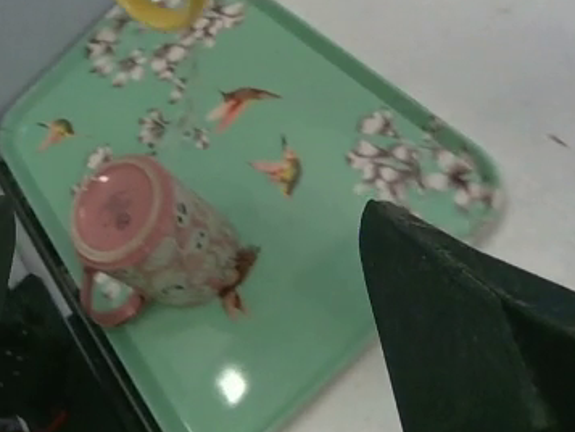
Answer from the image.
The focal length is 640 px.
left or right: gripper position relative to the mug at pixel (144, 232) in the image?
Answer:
right
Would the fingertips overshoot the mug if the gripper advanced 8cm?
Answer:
nope
